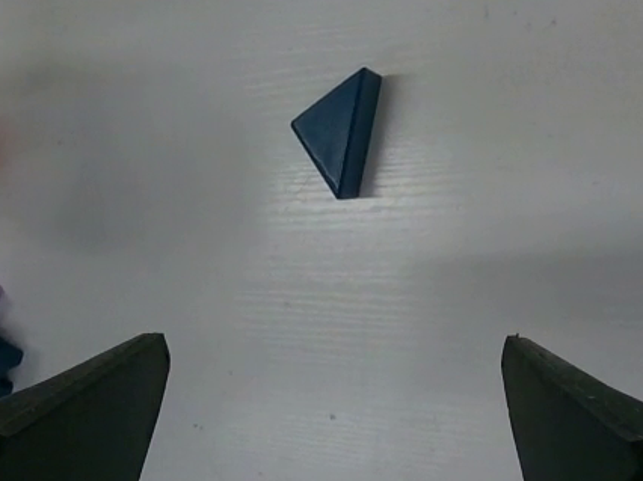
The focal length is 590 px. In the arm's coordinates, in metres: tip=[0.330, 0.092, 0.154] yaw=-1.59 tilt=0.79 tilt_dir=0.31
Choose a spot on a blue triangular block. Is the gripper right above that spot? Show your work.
Blue triangular block: at (344, 128)
Where the gripper would land: (436, 278)
Offset right in the image ≈ -0.034 m
Offset up in the image ≈ 0.067 m
Image right, in the arm's axes = (cos(yaw), sin(yaw)) = (cos(-1.59), sin(-1.59)) = (-0.019, -1.000)
Image up, in the arm's axes = (-sin(yaw), cos(yaw)) = (1.000, -0.019)
Move = offset right × image right + offset up × image up = -0.034 × (-0.019, -1.000) + 0.067 × (1.000, -0.019) = (0.068, 0.033) m
New position = tip + move = (0.330, 0.092) + (0.068, 0.033) = (0.398, 0.125) m
Distance to move = √(0.068² + 0.033²) = 0.076 m
Lined up (within 0.02 m)? 0.076 ≥ 0.02, so no
